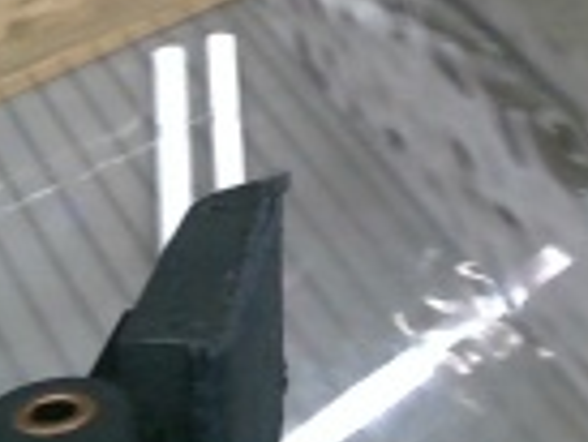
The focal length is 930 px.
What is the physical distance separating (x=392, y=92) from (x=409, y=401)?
3.14 inches

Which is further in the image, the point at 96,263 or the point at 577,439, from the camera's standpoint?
the point at 96,263

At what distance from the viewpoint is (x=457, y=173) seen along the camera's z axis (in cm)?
23.7

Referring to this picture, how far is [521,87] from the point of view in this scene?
0.195 m

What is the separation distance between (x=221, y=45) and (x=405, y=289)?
100 mm

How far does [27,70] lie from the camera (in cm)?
28.3

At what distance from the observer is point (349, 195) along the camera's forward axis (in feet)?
0.850

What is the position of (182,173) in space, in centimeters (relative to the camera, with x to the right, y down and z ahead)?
(-3.0, -1.3, 26.4)

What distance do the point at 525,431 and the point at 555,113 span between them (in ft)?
0.263

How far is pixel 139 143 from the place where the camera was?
0.269 metres

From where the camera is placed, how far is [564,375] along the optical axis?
0.751 ft

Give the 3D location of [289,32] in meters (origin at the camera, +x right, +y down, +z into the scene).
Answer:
(-0.001, -0.057, 0.283)

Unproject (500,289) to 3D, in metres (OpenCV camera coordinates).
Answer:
(0.054, 0.018, 0.241)

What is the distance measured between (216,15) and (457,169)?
0.102m

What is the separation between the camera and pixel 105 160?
26.6cm

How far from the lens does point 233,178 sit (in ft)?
0.863

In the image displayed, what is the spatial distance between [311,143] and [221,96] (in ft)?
0.103

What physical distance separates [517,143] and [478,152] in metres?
0.018

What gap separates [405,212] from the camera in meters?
0.256
